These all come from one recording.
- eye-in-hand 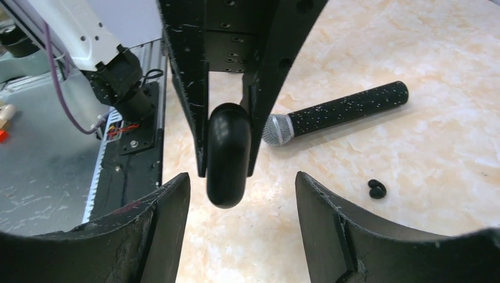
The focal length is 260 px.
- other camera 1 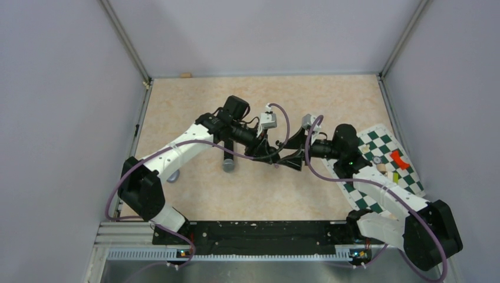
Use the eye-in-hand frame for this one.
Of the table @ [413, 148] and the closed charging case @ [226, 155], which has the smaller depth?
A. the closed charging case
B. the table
A
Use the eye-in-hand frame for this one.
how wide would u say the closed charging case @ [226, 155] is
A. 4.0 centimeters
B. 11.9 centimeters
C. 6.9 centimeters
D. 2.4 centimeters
D
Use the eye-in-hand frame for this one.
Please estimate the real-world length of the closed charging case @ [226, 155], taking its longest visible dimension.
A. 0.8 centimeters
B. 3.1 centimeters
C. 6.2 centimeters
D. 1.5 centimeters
C
